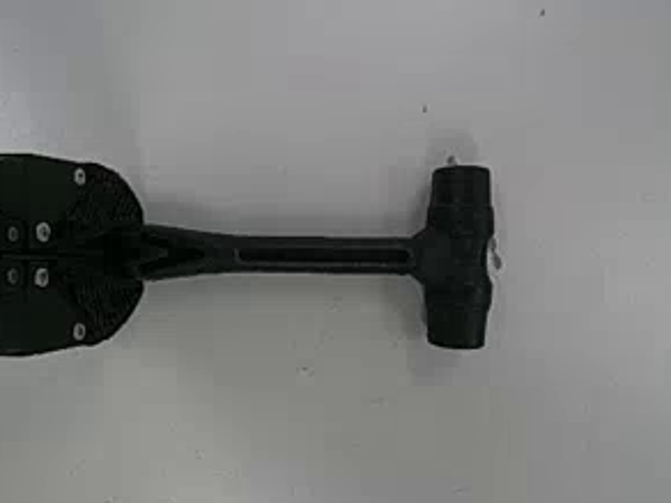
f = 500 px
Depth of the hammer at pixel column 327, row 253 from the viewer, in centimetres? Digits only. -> 17.9
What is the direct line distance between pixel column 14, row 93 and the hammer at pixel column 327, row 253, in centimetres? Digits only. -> 13.1
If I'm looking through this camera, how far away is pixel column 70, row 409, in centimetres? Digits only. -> 18.4
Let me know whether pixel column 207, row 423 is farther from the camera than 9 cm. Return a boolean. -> True
